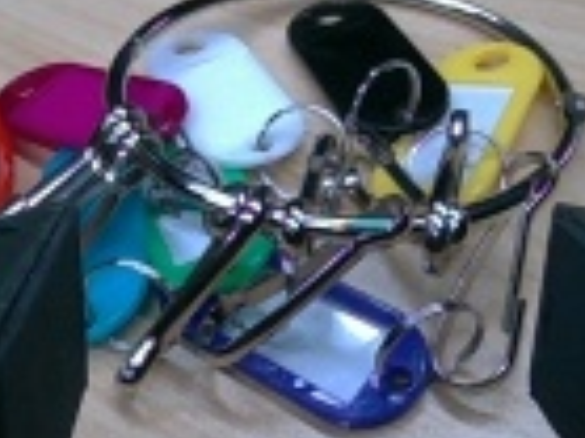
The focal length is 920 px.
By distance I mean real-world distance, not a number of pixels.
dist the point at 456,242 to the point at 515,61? 2.3 inches
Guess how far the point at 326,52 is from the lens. 7.3 inches
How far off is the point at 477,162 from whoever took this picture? 6.2 inches
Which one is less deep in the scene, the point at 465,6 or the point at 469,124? the point at 469,124
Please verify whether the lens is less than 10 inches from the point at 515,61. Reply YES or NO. YES
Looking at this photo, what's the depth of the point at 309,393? 5.4 inches
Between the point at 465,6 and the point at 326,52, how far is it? 1.2 inches
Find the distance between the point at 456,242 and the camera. 5.3 inches
